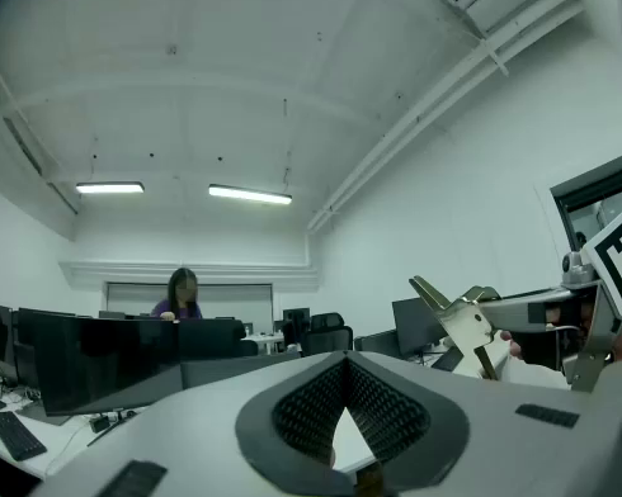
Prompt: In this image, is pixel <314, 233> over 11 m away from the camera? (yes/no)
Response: no

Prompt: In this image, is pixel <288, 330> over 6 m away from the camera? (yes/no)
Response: no

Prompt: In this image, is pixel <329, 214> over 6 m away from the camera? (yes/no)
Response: no

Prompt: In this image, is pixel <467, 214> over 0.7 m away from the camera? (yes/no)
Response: yes

